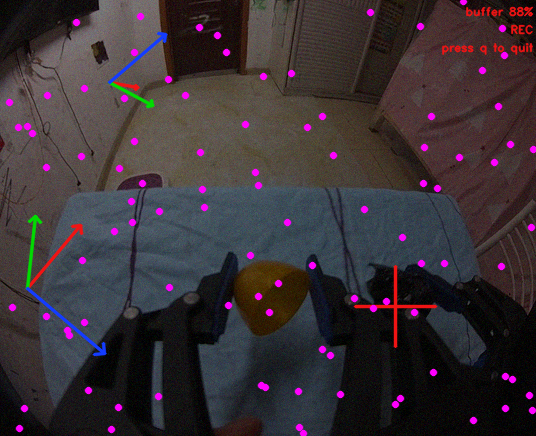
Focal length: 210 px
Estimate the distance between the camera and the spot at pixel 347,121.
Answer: About 1.659 m from the camera.
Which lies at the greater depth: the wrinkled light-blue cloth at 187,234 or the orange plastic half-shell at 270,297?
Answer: The wrinkled light-blue cloth is deeper.
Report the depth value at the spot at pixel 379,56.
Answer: Estimated at 1.476 m.
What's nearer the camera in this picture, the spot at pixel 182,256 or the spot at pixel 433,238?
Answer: Going with the spot at pixel 182,256.
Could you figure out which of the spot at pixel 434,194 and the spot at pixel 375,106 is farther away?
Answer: Probably the spot at pixel 375,106.
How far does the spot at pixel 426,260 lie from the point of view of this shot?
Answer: It's 0.185 m away.
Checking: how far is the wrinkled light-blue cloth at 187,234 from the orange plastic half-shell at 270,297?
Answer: They're about 0.117 m apart.
